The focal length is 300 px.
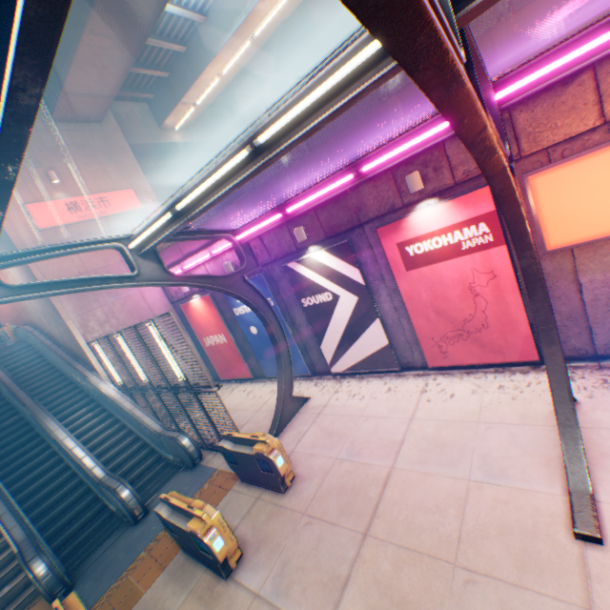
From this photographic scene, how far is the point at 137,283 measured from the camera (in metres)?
7.12

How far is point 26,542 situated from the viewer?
7559mm

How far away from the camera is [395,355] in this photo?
9438mm

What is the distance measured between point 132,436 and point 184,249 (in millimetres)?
7579

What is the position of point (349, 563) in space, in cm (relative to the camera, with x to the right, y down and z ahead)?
(75, 435, 513)

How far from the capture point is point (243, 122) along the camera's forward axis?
105 ft

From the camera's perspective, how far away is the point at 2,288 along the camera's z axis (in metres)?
5.45

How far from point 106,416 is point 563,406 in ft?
46.7

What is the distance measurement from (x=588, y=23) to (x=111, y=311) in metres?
16.3

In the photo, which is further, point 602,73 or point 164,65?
point 164,65

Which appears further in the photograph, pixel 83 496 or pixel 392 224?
pixel 83 496

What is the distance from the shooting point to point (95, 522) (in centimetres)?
901

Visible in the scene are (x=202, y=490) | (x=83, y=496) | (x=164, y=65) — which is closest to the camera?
(x=202, y=490)

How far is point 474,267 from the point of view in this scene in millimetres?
7156

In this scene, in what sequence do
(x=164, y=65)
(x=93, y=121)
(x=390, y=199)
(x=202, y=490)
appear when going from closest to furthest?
(x=390, y=199) → (x=202, y=490) → (x=93, y=121) → (x=164, y=65)

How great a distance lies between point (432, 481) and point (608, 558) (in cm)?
244

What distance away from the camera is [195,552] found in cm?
627

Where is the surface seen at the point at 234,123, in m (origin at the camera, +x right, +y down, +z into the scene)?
(-7.52, -19.48, 32.72)

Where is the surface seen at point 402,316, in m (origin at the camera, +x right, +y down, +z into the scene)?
(2.84, 0.35, 8.86)

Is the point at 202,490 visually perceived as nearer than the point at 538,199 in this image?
No

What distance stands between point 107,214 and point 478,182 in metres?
14.9

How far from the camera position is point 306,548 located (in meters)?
5.70

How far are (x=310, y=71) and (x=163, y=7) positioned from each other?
2040 centimetres
